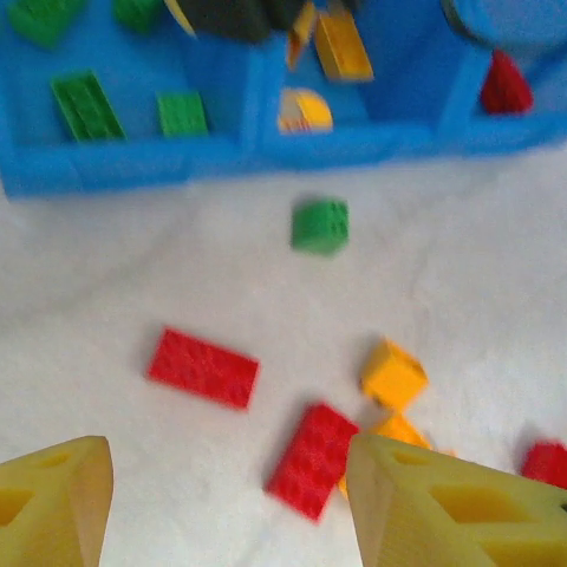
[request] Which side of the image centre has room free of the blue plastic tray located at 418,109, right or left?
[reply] left
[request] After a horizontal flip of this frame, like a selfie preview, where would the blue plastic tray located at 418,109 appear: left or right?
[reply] left
